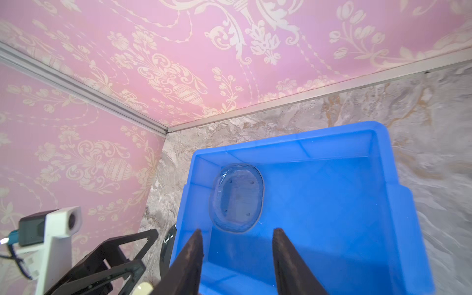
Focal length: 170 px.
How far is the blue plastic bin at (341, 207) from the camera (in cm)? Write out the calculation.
Real size ≈ 37.1 cm
Opposite edges: (179, 212), (415, 207)
Size in the image = √((415 − 179)² + (212 − 207)²) = 236 px
Depth = focal length × real size / size in the image = 170 × 37.1 / 236 = 26.7 cm
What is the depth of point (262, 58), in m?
0.346
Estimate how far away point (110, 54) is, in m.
0.410
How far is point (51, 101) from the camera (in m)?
0.512
